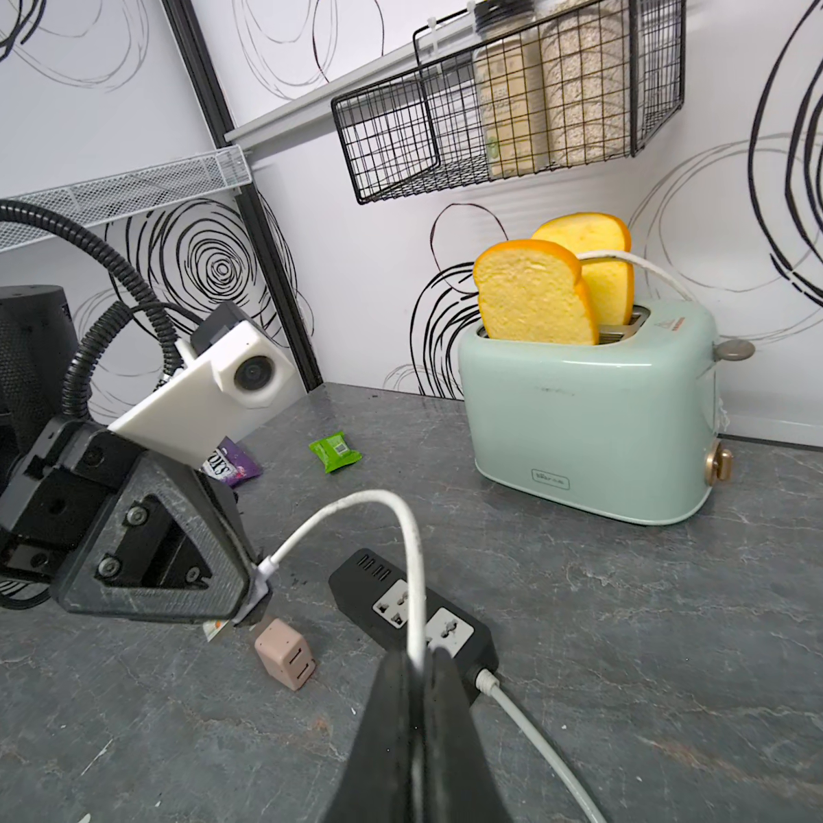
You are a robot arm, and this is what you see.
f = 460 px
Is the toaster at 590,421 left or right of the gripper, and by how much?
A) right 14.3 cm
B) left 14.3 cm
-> A) right 14.3 cm
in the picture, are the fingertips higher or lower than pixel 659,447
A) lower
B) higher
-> A) lower
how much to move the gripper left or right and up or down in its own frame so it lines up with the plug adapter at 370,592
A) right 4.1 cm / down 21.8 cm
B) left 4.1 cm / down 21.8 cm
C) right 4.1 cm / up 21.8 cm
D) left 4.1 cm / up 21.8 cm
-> B) left 4.1 cm / down 21.8 cm
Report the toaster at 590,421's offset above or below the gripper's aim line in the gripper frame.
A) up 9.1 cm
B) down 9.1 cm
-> B) down 9.1 cm
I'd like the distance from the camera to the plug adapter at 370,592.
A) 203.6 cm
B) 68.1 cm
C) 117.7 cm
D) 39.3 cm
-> D) 39.3 cm
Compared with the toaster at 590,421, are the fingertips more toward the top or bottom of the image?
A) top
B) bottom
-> B) bottom
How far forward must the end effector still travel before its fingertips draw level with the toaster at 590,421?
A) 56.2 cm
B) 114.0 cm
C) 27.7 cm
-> C) 27.7 cm
